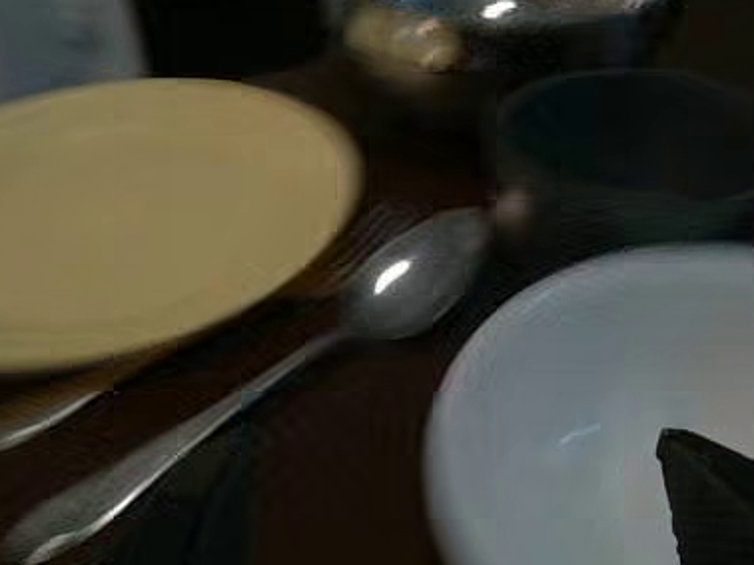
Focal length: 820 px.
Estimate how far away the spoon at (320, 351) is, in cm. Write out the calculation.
Actual span ~ 20.8 cm
Opposite edges: (37, 564), (487, 226)
Apparent span = sqrt((487 - 37)**2 + (564 - 226)**2) = 563 px
Depth = focal length * actual span / apparent span = 820 * 20.8 / 563 = 30.3 cm
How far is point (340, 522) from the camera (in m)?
0.25
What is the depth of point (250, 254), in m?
0.34
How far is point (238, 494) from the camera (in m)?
0.09
